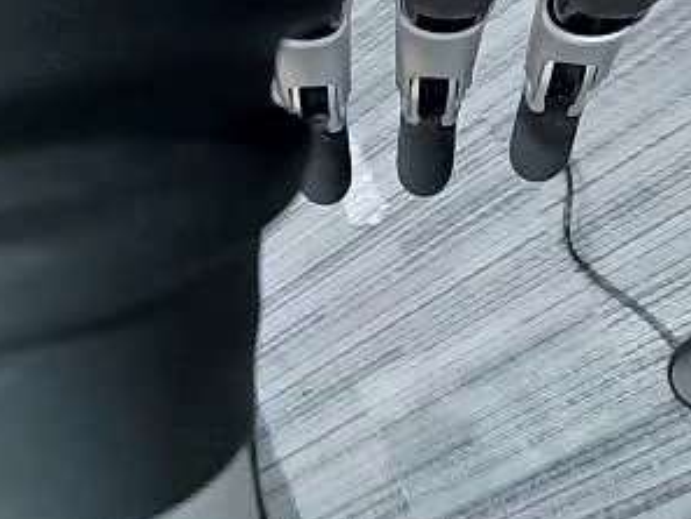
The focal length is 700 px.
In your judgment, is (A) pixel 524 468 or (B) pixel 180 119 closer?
(B) pixel 180 119

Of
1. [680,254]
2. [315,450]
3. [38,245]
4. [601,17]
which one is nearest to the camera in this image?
[38,245]

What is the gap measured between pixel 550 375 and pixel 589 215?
137mm

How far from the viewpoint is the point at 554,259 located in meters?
0.582

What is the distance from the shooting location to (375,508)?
25.27 inches

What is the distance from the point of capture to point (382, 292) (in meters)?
0.661

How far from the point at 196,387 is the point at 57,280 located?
17 millimetres

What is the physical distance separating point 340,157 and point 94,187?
0.120 metres

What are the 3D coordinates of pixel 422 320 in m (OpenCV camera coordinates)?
(0.072, 0.055, 0.637)

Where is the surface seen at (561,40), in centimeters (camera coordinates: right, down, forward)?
(4.3, -4.3, 13.6)

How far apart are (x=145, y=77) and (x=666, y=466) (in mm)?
564

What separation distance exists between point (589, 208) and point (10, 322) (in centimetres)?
56.8

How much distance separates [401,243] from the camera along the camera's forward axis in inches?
25.80

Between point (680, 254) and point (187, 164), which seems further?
point (680, 254)

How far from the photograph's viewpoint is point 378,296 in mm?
662

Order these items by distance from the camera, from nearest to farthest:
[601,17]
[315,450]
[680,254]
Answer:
[601,17] < [680,254] < [315,450]

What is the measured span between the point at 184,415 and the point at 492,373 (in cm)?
56.0

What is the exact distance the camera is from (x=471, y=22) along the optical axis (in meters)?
0.146

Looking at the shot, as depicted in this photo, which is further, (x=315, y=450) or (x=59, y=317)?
(x=315, y=450)

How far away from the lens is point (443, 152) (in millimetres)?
188

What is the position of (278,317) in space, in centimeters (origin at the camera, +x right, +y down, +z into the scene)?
(-6.6, 5.9, 71.8)

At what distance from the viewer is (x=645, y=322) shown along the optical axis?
1.773 ft

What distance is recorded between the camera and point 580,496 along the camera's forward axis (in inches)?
21.75
